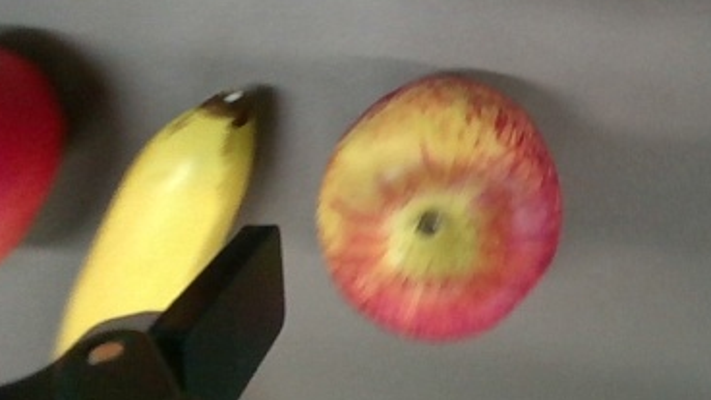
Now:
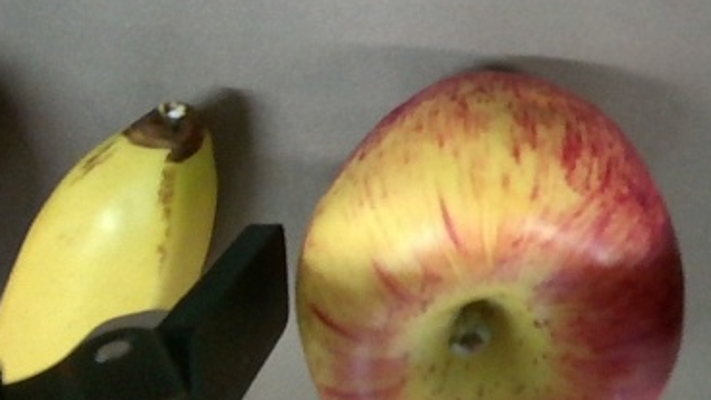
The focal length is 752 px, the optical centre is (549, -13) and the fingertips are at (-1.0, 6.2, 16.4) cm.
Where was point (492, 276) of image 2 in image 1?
[446, 190]
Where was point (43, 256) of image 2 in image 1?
[137, 190]
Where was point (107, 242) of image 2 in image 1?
[183, 181]
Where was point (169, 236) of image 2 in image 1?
[226, 178]
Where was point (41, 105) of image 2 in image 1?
[127, 89]
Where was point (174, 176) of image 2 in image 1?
[233, 137]
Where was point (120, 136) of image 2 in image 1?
[196, 110]
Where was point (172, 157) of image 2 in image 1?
[232, 124]
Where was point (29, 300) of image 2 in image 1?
[125, 220]
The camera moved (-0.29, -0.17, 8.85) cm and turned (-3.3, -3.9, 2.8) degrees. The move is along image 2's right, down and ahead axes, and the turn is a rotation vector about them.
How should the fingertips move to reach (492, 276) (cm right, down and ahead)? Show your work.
Match in image 1: (446, 190)
Lens distortion: small
Without the rotation = (446, 190) rotated by (3.3, 3.9, -2.8) degrees = (508, 146)
Shift in y = 146 - 276 = -130 px
Pixels from centre = 146 - (-13) = 159 px
Depth = (focal length · move down - pixels from centre · move ahead) / shift = (752 · (-0.17) - 159 · 8.85) / (-130) = (-127.84 - 1407.15) / (-130) = -1534.99 / (-130) = 11.8 cm
Right of the camera = (x - centre x) · depth / focal length = (492 - 549) · 11.8 / 752 = -0.9 cm
Down from the camera = (y - centre y) · depth / focal length = (276 - (-13)) · 11.8 / 752 = 4.5 cm
From the fingertips = (right, down, depth) - fingertips = (-0.9, 4.5, 11.8) - (-1.0, 6.2, 16.4) = (0.1, -1.7, -4.6) cm
Would the fingertips close on that exact spot? no
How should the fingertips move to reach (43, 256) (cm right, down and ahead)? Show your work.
Match in image 1: (137, 190)
Lens distortion: small
Without the rotation = (137, 190) rotated by (3.3, 3.9, -2.8) degrees = (215, 156)
Shift in x = 215 - 43 = 172 px
Pixels from centre = 215 - 549 = -334 px
Depth = (focal length · move right - pixels from centre · move ahead) / shift = (752 · (-0.29) - (-334) · 8.85) / 172 = (-218.08 - (-2955.9)) / 172 = 2737.82 / 172 = 15.9 cm
Right of the camera ≈ -10.8 cm
Down from the camera ≈ 5.8 cm
From the fingertips = (right, down, depth) - fingertips = (-10.8, 5.8, 15.9) - (-1.0, 6.2, 16.4) = (-9.8, -0.4, -0.5) cm
Would the fingertips close on that exact spot? no
